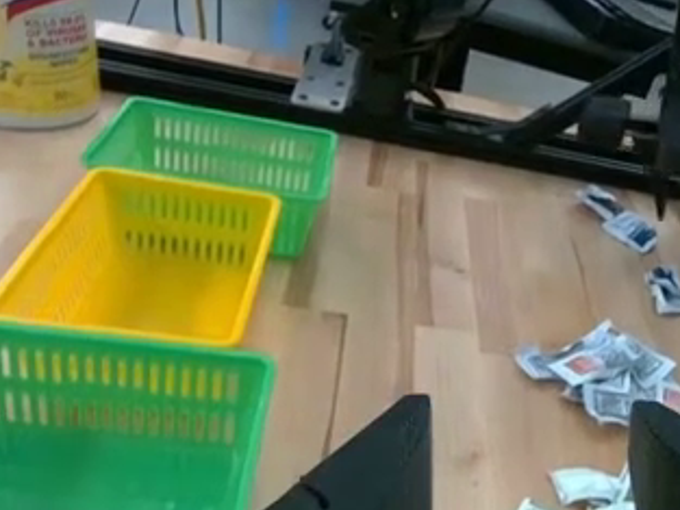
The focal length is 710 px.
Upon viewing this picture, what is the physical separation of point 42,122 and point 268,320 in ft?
0.939

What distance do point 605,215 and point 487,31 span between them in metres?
0.432

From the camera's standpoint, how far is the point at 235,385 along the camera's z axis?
0.342 m

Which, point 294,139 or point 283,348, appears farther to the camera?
point 294,139

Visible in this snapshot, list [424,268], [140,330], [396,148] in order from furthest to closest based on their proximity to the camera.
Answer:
[396,148]
[424,268]
[140,330]

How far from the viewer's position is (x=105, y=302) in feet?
1.468

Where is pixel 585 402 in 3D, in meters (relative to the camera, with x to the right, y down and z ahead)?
(0.147, 0.088, 0.400)

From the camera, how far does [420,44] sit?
64.1 centimetres

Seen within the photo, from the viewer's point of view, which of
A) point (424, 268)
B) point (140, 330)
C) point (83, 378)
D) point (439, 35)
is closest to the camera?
point (83, 378)

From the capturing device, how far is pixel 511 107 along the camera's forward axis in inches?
32.70

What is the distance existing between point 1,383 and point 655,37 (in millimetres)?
861

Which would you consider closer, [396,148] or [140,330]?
[140,330]

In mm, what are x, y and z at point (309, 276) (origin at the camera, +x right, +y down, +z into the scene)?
(-19, 16, 498)

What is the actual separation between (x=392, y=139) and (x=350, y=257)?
217mm

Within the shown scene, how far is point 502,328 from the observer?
0.473m

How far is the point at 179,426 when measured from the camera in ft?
1.162

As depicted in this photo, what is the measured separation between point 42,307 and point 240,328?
0.112 m

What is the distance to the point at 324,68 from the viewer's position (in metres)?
0.777

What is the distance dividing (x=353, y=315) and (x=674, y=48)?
0.314 metres

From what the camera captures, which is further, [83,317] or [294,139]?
[294,139]

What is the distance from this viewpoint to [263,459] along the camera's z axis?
0.361m

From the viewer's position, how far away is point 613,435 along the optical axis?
15.60 inches

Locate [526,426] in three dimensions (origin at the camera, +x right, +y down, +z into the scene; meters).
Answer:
(0.109, 0.101, 0.396)
